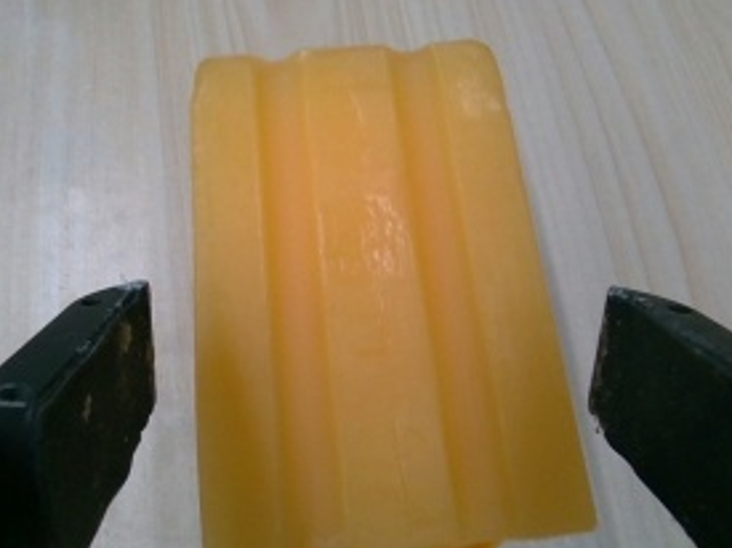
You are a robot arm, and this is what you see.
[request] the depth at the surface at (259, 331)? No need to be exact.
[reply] Estimated at 11 cm.
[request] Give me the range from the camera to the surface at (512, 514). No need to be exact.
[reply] About 11 cm from the camera.
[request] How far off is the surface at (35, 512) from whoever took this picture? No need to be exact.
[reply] Looks like 6 cm.
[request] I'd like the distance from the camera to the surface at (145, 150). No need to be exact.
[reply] The surface at (145, 150) sits about 22 cm away.
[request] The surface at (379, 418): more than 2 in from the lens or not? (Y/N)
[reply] Y.
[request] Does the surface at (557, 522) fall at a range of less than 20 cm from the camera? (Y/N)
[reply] Y.
